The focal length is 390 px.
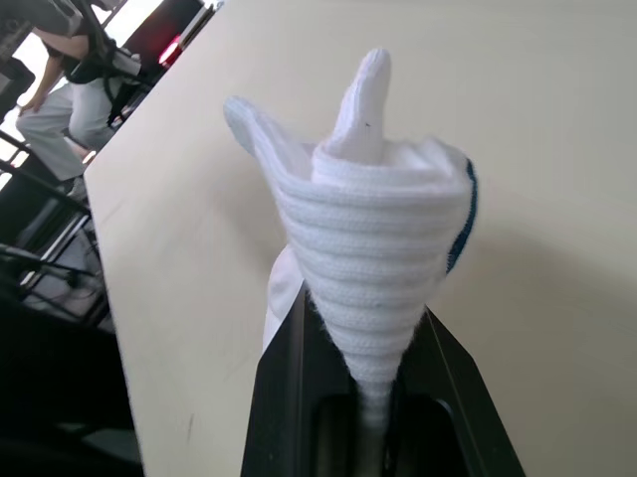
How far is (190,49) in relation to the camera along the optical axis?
2.138ft

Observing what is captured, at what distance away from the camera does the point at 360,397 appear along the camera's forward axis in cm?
6.0

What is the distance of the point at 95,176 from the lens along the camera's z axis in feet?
2.017

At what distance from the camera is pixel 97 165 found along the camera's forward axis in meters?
0.643

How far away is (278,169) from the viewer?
6.1 centimetres

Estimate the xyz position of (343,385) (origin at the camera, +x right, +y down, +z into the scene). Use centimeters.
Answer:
(0.4, 2.2, 5.7)

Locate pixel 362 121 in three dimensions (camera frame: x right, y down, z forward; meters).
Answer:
(0.008, -0.020, 0.068)

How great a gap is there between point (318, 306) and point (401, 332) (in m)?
0.013

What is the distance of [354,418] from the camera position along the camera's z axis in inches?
2.40

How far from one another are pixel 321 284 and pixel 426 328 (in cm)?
2.4

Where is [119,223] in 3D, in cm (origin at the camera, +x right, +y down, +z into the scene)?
(-23.3, -1.5, 45.6)

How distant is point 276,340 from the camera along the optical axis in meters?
0.066

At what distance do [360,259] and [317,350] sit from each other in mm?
17

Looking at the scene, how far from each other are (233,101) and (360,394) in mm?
62

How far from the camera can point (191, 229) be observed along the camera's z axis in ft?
1.140

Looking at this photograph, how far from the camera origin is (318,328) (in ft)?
0.213

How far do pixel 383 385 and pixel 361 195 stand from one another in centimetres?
2.9
